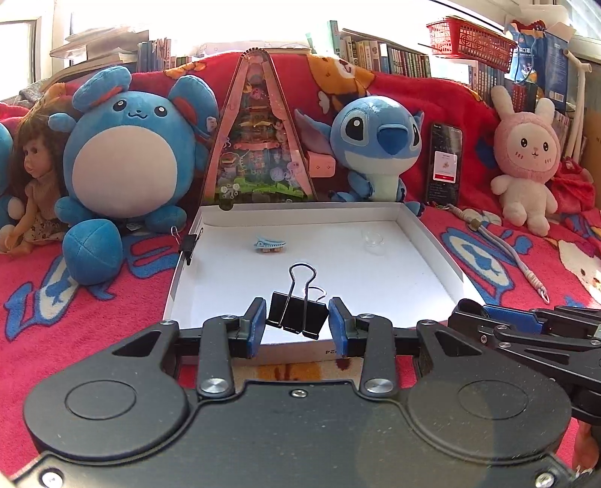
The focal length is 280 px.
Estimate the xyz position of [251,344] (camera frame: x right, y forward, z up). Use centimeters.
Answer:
(-1.7, 9.6, -4.0)

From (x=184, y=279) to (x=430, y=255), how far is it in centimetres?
29.5

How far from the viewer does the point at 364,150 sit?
1.211ft

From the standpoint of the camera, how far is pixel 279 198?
0.40 m

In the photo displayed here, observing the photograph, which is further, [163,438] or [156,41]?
[156,41]

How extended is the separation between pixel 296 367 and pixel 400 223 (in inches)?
11.00

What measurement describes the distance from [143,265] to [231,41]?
536 mm

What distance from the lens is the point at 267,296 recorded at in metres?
0.28

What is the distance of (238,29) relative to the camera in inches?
20.21

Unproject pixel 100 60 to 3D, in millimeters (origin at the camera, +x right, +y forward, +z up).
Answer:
(-326, 306, 290)

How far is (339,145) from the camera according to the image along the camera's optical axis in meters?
0.39

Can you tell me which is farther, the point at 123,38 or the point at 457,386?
the point at 123,38

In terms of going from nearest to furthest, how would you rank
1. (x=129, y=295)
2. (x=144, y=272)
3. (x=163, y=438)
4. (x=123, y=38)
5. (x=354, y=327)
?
1. (x=163, y=438)
2. (x=354, y=327)
3. (x=129, y=295)
4. (x=144, y=272)
5. (x=123, y=38)

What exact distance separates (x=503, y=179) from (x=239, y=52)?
0.57 metres

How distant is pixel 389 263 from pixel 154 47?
0.49m

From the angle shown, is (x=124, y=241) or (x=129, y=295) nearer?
(x=129, y=295)

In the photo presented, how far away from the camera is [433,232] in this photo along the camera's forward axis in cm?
40.5

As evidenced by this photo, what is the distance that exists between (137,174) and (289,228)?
0.712ft

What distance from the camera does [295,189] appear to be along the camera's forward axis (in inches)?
15.66

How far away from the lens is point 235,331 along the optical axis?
0.10m

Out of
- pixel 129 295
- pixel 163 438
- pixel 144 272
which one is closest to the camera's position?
pixel 163 438

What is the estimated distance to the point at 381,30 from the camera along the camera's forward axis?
0.44 m

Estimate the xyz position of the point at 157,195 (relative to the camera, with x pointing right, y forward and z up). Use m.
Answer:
(-0.184, 0.333, 0.053)
